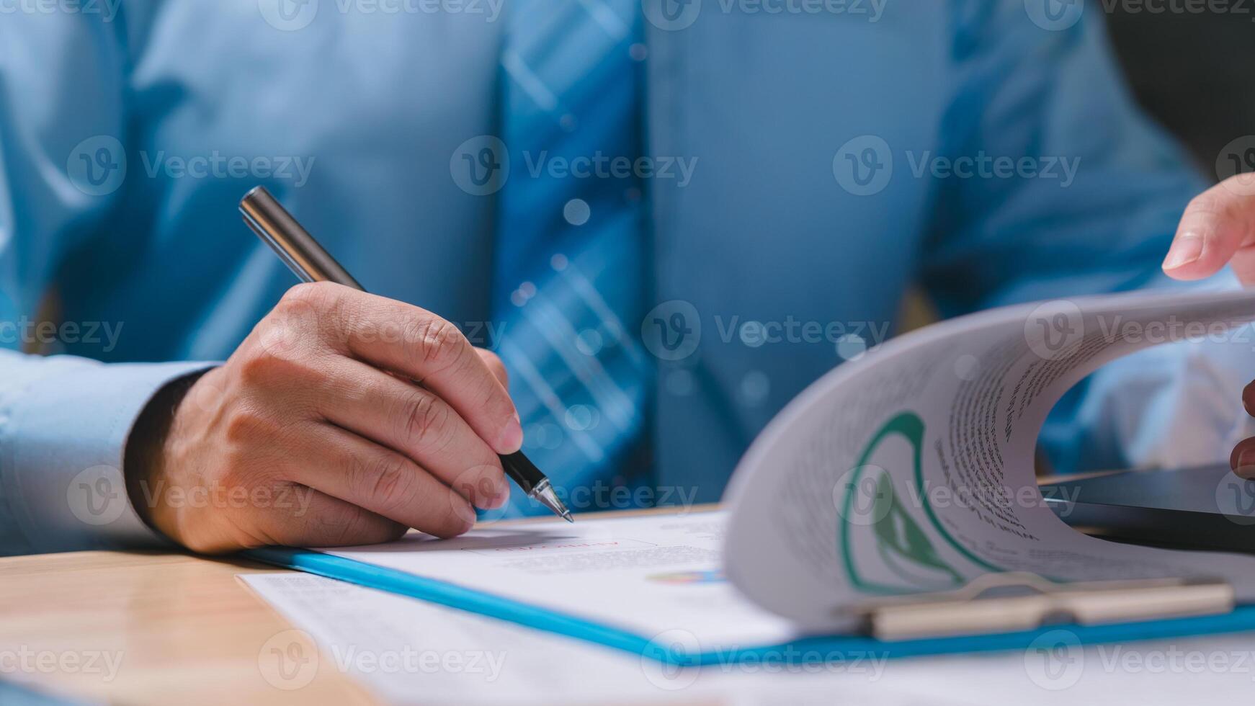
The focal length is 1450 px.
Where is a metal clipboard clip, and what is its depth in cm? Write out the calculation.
Location: (1037, 606)
Endpoints: (845, 614), (1233, 594)
Apparent size = sqrt((1233 - 845)**2 + (614 - 594)**2) = 389 px
Physical size ~ 11.0 cm
Distance from the camera = focal length * physical size / apparent size = 1450 * 11.0 / 389 = 41.0 cm
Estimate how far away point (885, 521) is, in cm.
43.9
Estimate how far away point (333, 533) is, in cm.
60.7
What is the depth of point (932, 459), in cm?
46.7
